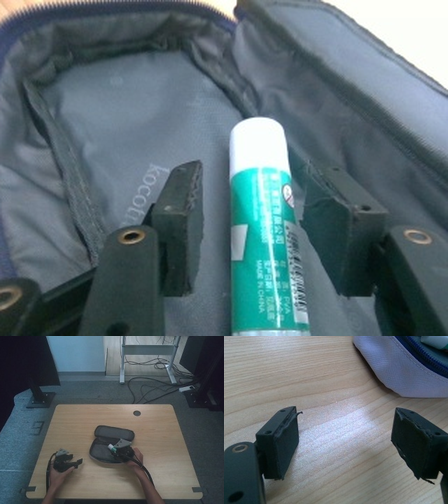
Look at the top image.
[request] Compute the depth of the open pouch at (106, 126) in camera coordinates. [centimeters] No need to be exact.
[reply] 15
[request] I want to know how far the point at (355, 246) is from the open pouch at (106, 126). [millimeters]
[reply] 121
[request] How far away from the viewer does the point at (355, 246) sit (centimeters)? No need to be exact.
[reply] 7
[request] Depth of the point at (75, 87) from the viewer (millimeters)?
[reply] 154
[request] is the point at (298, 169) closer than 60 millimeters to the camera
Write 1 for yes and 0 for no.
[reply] 0
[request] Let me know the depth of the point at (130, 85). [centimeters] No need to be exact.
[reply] 16
